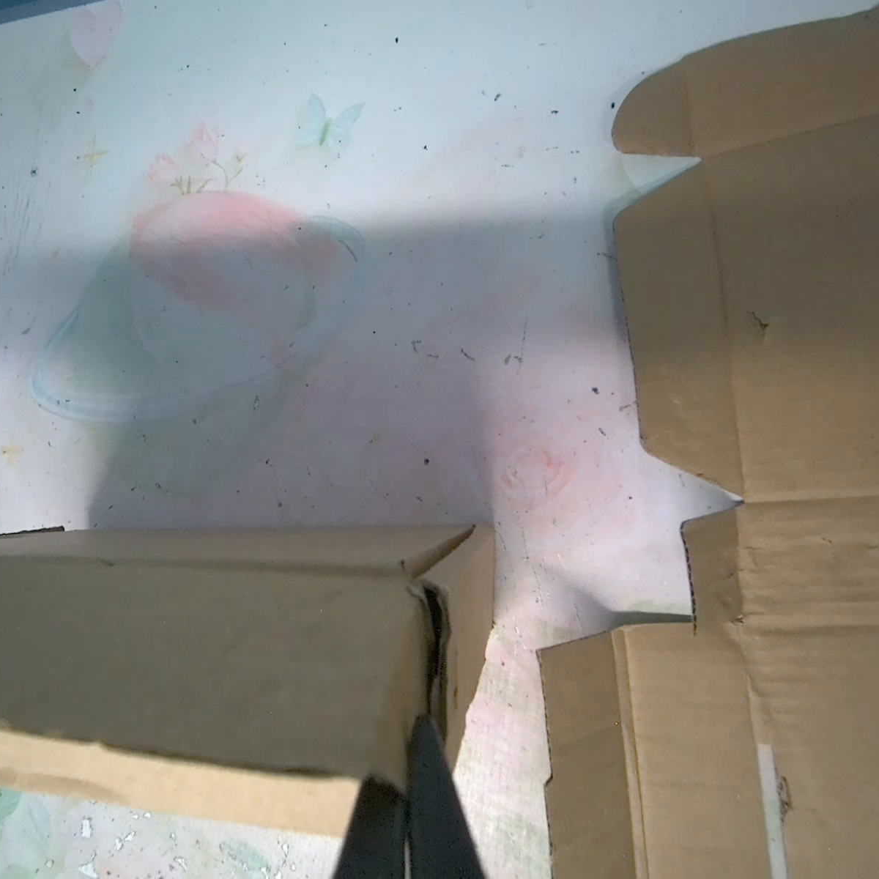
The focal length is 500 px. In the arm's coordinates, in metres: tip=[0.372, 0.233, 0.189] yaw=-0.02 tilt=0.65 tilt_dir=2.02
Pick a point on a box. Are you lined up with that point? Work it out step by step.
Box: pixel (855, 272)
Going straight down, the gripper lands at: (395, 744)
Error right in the picture ≈ 0.159 m
Error up in the picture ≈ 0.144 m
Picture right, in the arm's axes = (cos(yaw), sin(yaw)) = (cos(-0.02), sin(-0.02)) = (1.000, -0.020)
Picture up, in the arm's axes = (-sin(yaw), cos(yaw)) = (0.020, 1.000)
Move = error right * picture right + error up * picture up = 0.159 * (1.000, -0.020) + 0.144 * (0.020, 1.000) = (0.162, 0.141) m
New position = tip + move = (0.372, 0.233) + (0.162, 0.141) = (0.534, 0.374) m
Distance to move = sqrt(0.162^2 + 0.141^2) = 0.215 m
Lined up (within 0.02 m)? 0.215 >= 0.02, so no
